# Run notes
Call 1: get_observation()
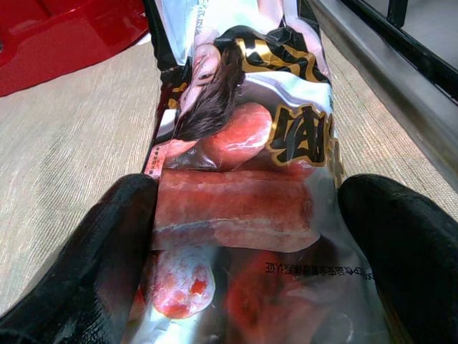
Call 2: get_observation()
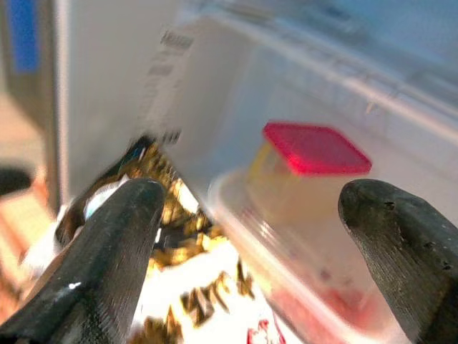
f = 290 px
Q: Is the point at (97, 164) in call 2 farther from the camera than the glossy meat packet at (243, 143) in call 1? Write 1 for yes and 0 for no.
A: 1
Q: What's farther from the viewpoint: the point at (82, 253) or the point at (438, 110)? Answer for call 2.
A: The point at (438, 110)
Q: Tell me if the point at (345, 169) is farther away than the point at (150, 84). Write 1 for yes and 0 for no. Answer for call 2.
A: 0
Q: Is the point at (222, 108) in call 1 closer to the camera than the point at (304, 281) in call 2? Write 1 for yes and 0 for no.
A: 1
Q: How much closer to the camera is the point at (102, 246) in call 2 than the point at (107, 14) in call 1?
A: 0.209 m
